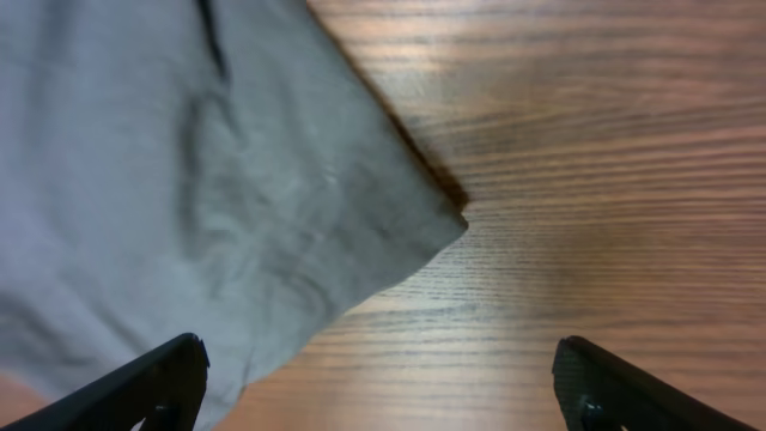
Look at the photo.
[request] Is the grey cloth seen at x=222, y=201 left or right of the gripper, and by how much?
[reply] Left: 3.2 in.
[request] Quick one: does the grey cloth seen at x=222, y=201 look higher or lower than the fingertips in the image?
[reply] Higher.
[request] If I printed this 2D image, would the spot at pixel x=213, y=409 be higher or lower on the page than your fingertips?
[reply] Lower.
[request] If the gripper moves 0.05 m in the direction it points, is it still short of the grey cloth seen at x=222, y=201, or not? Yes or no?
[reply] Yes.
